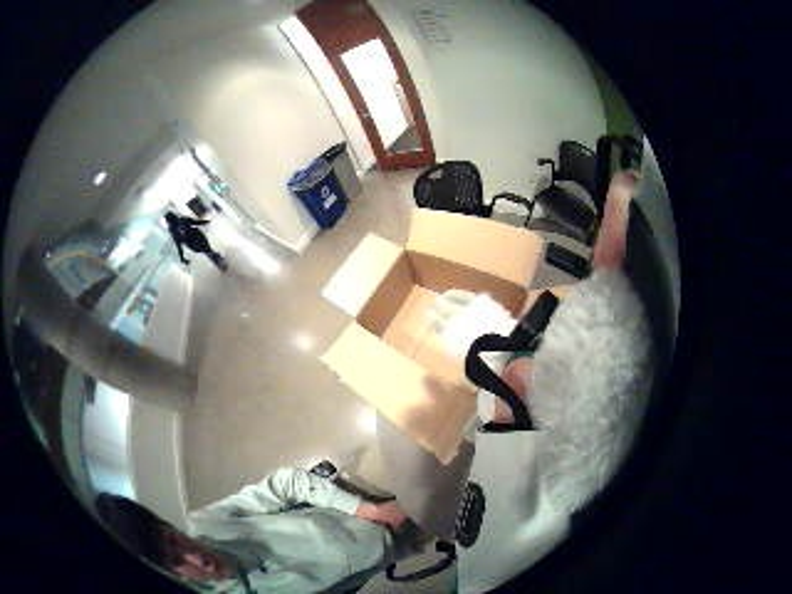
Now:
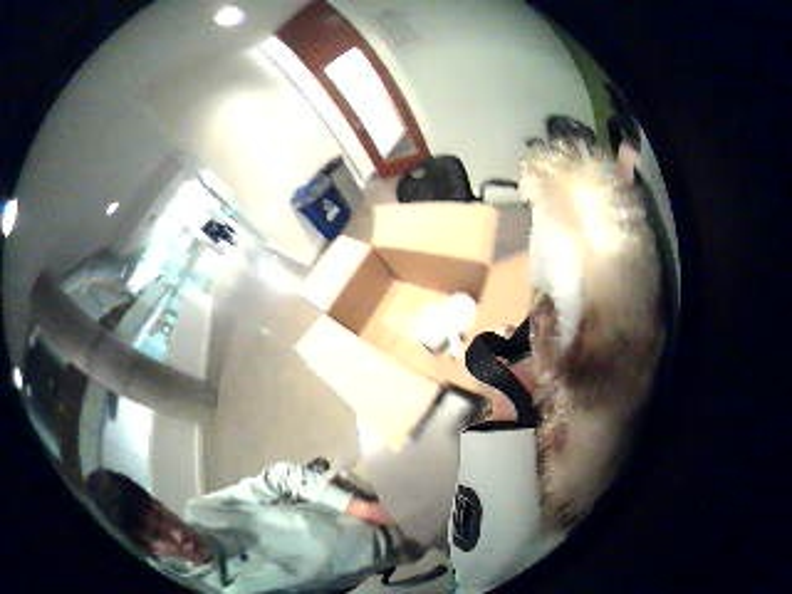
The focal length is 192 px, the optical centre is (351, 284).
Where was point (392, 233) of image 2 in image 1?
[429, 240]
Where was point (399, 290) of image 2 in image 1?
[421, 296]
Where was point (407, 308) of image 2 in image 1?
[430, 315]
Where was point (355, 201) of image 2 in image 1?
[352, 191]
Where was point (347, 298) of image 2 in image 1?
[375, 302]
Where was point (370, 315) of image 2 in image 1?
[391, 320]
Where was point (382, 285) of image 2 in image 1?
[405, 290]
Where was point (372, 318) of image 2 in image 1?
[393, 323]
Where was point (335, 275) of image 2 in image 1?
[364, 277]
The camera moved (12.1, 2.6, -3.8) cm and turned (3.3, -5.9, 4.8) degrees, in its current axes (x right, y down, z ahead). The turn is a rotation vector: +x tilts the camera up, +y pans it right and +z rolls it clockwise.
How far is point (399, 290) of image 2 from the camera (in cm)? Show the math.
Match in image 1: (421, 296)
Lens distortion: small
Without the rotation = (421, 296) rotated by (-3.3, 5.9, -4.8) degrees = (446, 301)
Parallax in x = 446 - 399 = 47 px
Pixels from centre = 446 - 351 = 95 px
Depth = (focal length * move right - pixels from centre * move ahead) / parallax = (192 * 12.1 - 95 * (-3.8)) / 47 = (2323.2 - (-361)) / 47 = 2684.2 / 47 = 57.1 cm
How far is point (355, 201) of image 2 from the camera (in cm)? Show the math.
Match in image 1: (352, 191)
Lens distortion: small
Without the rotation = (352, 191) rotated by (-3.3, 5.9, -4.8) degrees = (364, 203)
Parallax in x = 364 - 355 = 9 px, too small to triangulate
Depth: about 266.1 cm
